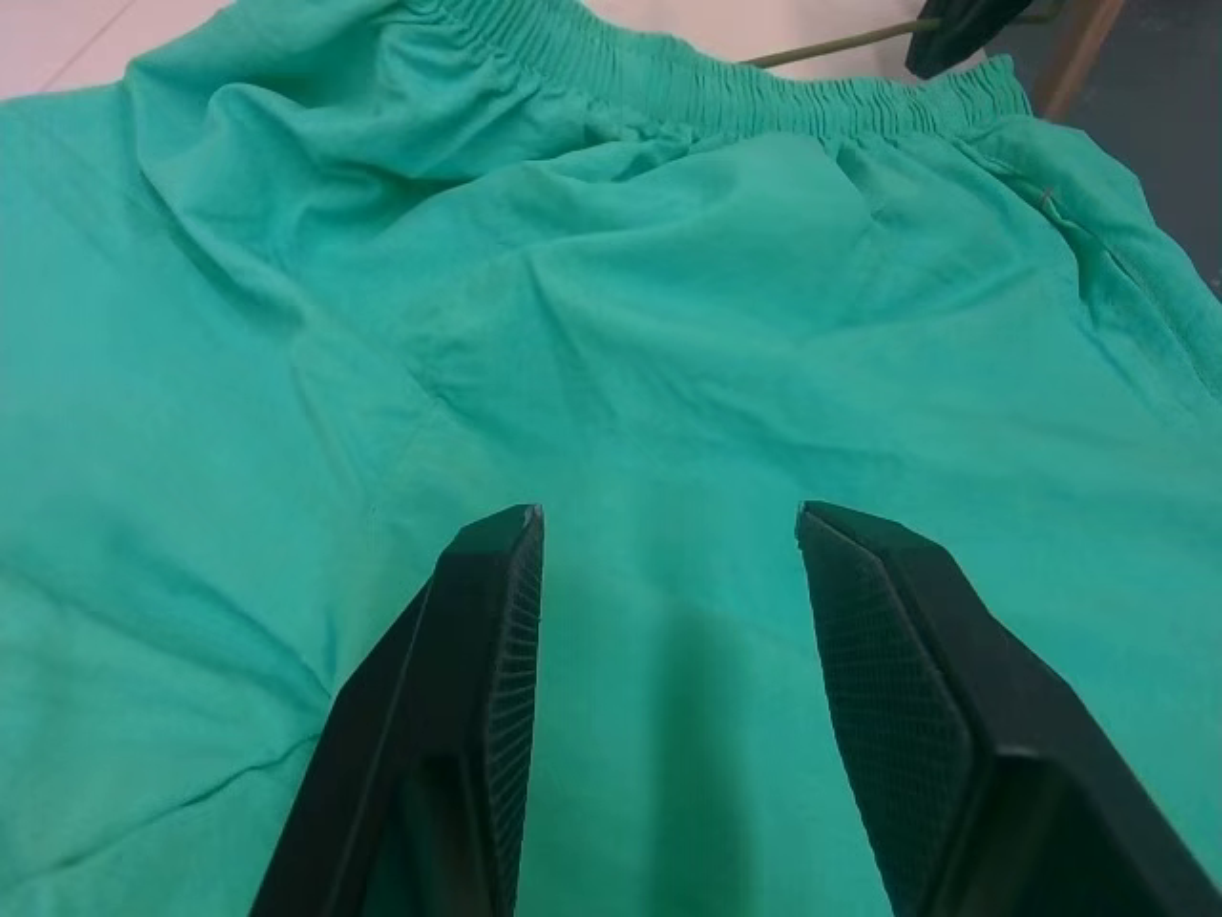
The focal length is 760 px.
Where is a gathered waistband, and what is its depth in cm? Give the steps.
Location: (652, 75)
Opposite edges: (491, 48), (1004, 116)
Size in the image = √((1004 - 491)² + (116 - 48)²) = 517 px
Actual size ≈ 17.0 cm
Distance from the camera = focal length · actual size / size in the image = 760 · 17.0 / 517 = 25.0 cm
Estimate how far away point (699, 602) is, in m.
0.152
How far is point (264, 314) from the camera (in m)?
0.181
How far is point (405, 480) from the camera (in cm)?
17.1
